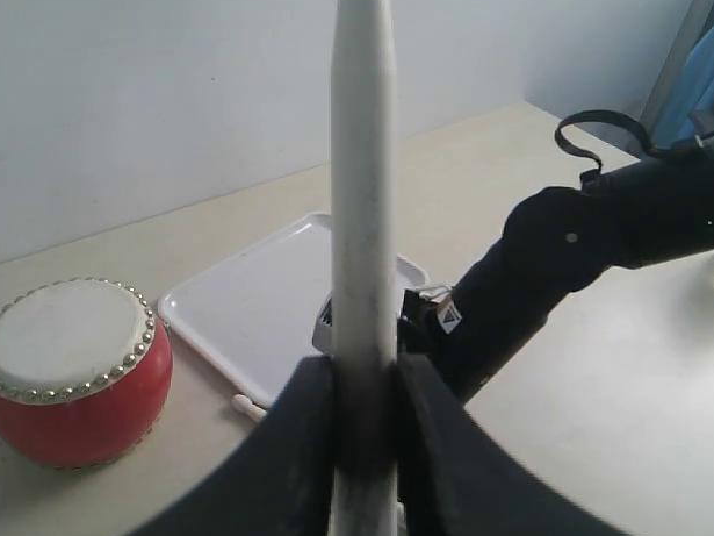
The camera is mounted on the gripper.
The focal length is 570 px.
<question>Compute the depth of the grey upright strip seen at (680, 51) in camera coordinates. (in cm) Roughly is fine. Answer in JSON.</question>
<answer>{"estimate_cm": 134}</answer>
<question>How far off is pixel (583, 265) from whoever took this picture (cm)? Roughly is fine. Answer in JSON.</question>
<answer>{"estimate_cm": 35}</answer>
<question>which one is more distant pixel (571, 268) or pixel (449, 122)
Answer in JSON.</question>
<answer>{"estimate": "pixel (449, 122)"}</answer>
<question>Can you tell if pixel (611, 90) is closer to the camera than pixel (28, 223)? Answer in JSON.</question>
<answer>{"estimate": false}</answer>
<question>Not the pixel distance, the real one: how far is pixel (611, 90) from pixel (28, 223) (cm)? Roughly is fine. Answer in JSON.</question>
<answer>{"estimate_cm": 118}</answer>
